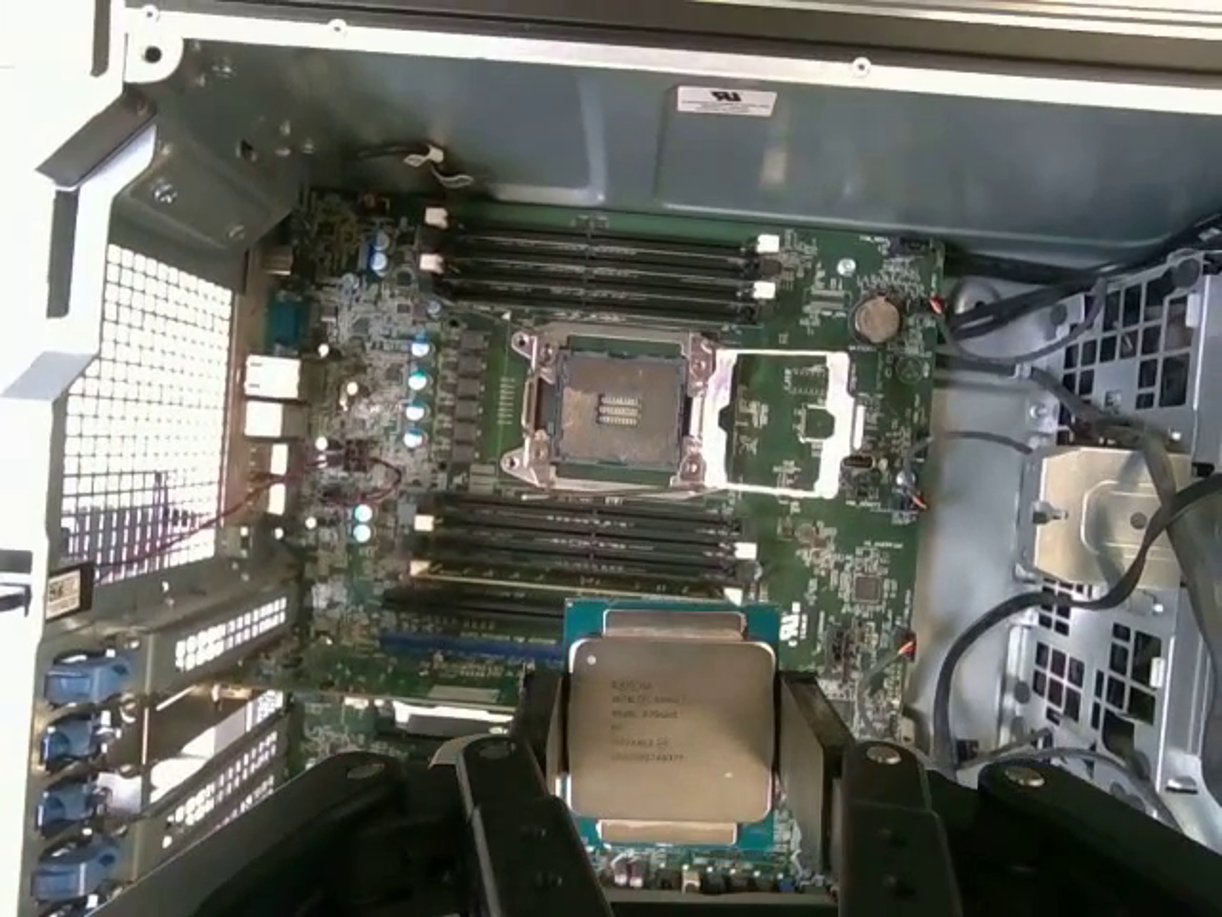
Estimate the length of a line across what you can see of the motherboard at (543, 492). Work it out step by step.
Actual size ≈ 28.9 cm
Edge pixels: (284, 474), (914, 519)
Apparent size = √((914 − 284)² + (519 − 474)²) = 632 px
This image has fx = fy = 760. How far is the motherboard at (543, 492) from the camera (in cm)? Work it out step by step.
Depth = focal length × actual size / apparent size = 760 × 28.9 / 632 = 34.8 cm
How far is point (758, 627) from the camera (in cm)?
16.2
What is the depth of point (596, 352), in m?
0.346
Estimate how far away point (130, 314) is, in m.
0.250
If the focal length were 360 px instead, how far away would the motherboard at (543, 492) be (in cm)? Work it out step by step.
Depth = focal length × actual size / apparent size = 360 × 28.9 / 632 = 16.5 cm
